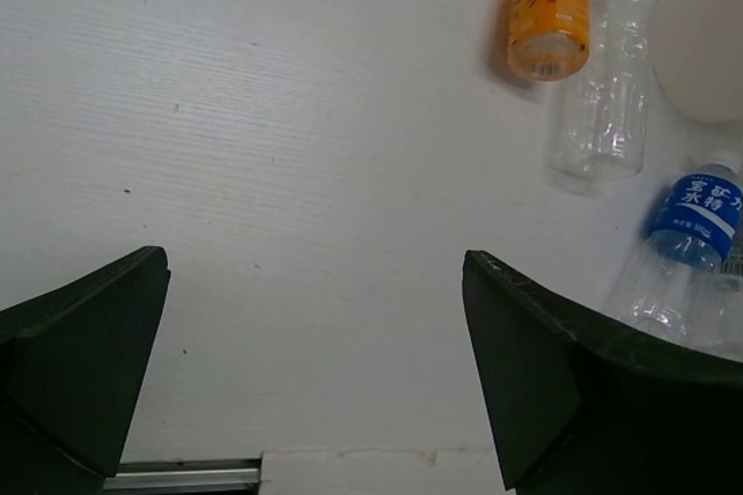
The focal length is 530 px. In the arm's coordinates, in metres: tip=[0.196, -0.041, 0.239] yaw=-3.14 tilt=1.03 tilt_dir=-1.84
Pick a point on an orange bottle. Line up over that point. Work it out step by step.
Orange bottle: pixel (550, 20)
Where the gripper would land: (188, 252)
Offset right in the picture ≈ 0.257 m
Offset up in the picture ≈ 0.178 m
Picture right, in the arm's axes = (cos(yaw), sin(yaw)) = (cos(-3.14), sin(-3.14)) = (-1.000, -0.002)
Picture up, in the arm's axes = (-sin(yaw), cos(yaw)) = (0.002, -1.000)
Move = offset right × picture right + offset up × picture up = 0.257 × (-1.000, -0.002) + 0.178 × (0.002, -1.000) = (-0.257, -0.179) m
Goal = tip + move = (0.196, -0.041) + (-0.257, -0.179) = (-0.061, -0.220) m
Distance to move = √((-0.257)² + (-0.179)²) = 0.313 m
Lined up before moving (within 0.02 m)? 0.313 ≥ 0.02, so no
